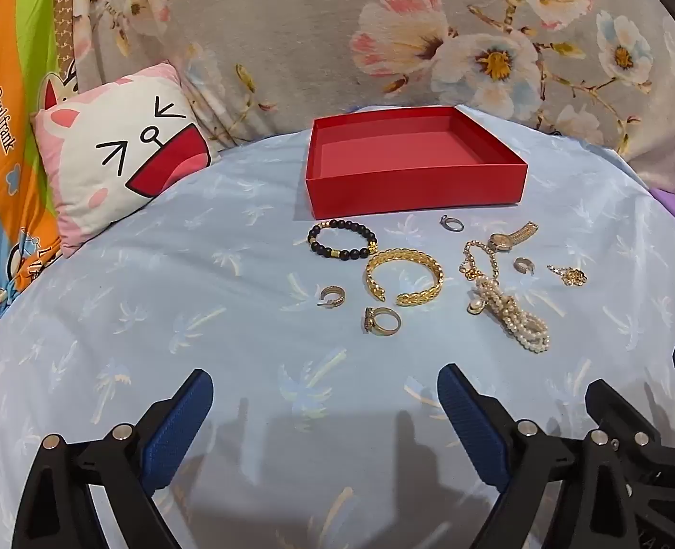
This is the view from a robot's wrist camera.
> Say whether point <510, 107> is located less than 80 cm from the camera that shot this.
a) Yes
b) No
a) Yes
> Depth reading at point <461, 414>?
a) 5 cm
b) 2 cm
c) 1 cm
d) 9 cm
d) 9 cm
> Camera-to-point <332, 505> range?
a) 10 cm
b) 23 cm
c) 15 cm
a) 10 cm
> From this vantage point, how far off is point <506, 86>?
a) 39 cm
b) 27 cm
a) 39 cm
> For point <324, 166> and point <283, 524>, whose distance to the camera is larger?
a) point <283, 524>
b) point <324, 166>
b) point <324, 166>
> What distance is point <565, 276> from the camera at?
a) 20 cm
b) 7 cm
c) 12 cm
a) 20 cm
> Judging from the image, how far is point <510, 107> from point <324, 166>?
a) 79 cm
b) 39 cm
b) 39 cm
